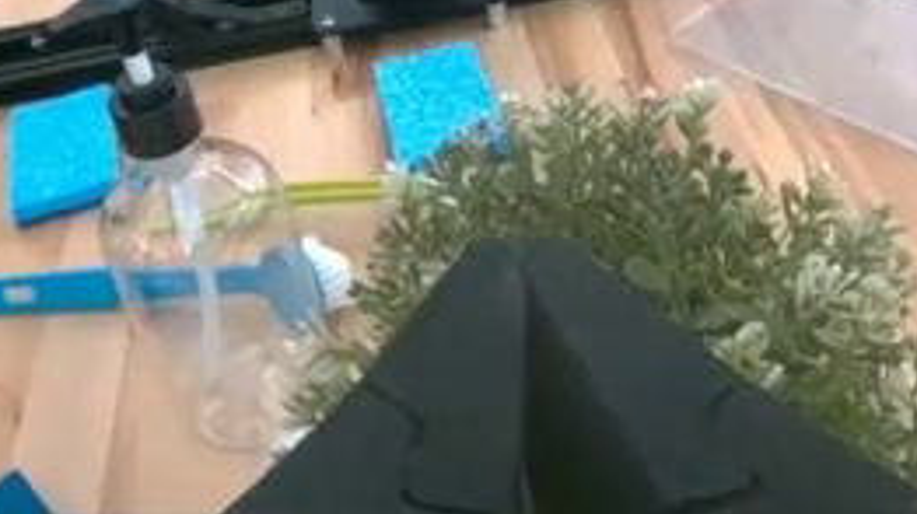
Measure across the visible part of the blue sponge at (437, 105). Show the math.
Actual span ≈ 6.4 cm
Edge pixels: (386, 117), (495, 92)
Span in the image = √((495 - 386)² + (117 - 92)²) = 112 px
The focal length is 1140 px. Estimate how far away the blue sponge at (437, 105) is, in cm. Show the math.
Depth = focal length · actual span / span in the image = 1140 · 6.4 / 112 = 65.1 cm
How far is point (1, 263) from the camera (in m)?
0.617
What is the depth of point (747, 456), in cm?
6.4
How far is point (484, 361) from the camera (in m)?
0.077
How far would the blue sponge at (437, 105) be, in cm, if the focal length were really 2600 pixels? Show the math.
Depth = focal length · actual span / span in the image = 2600 · 6.4 / 112 = 148.6 cm
